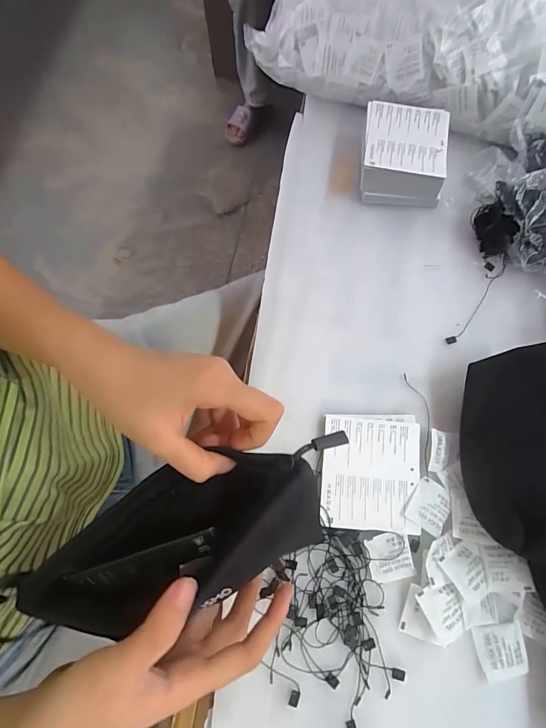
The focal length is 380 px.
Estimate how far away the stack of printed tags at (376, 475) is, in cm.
34.7
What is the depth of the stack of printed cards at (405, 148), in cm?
43.9
